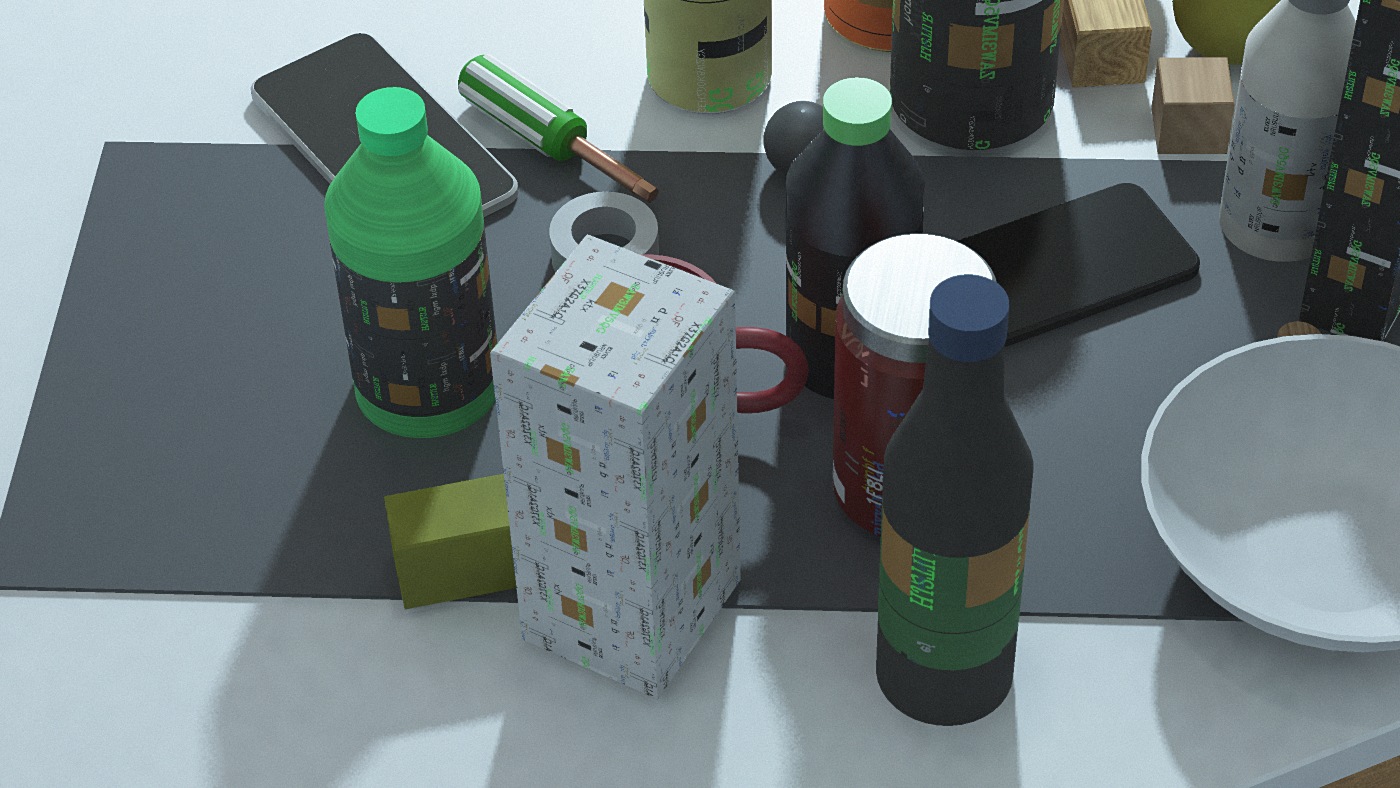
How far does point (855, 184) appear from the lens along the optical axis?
1266 mm

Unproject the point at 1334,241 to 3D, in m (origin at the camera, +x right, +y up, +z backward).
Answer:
(0.296, 0.071, -1.338)

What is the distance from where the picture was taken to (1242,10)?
1466mm

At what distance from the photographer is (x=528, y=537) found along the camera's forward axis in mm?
1205

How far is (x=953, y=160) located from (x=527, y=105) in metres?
0.219

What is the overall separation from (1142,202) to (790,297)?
0.210 m

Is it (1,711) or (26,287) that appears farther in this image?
(26,287)

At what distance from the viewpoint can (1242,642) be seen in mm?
1259

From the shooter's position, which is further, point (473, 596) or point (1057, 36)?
point (1057, 36)

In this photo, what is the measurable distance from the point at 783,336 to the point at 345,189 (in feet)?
0.681

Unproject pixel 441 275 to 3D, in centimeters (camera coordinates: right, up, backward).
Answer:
(-11.5, 5.3, -127.3)

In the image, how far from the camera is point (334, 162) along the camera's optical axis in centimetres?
146.3

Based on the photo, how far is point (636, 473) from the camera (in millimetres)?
1133

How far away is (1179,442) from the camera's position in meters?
1.292

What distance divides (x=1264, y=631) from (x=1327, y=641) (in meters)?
0.033

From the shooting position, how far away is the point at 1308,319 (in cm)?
138.0

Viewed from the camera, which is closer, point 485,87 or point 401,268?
point 401,268
